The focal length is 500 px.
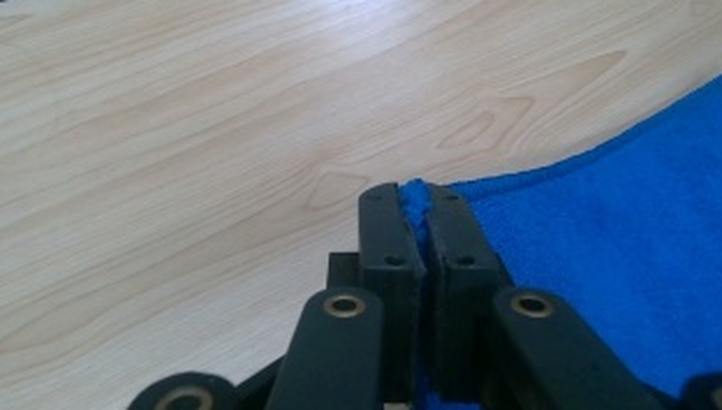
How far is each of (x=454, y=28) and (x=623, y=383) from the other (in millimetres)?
249

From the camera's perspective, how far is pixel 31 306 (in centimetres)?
18.3

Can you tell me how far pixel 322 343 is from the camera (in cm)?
6.5

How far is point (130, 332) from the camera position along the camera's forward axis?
0.182m

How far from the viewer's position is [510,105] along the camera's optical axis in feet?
0.826

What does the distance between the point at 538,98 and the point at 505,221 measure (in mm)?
81

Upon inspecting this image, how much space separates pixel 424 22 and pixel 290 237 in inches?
5.89

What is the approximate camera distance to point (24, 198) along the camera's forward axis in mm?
204

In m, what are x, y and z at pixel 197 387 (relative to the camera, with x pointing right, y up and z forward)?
(-0.020, -0.022, 0.062)

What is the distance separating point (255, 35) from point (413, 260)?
0.213 metres

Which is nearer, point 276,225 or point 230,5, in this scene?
point 276,225

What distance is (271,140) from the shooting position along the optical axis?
0.752 ft

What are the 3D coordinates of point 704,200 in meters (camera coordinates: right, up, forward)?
(0.156, 0.002, 0.227)

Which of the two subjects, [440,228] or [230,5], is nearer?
[440,228]

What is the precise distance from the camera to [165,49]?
0.251 metres

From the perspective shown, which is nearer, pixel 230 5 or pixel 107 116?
pixel 107 116

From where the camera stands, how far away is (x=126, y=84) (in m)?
0.238

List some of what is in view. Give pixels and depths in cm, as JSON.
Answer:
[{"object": "cloth", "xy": [676, 244], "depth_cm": 21.4}]
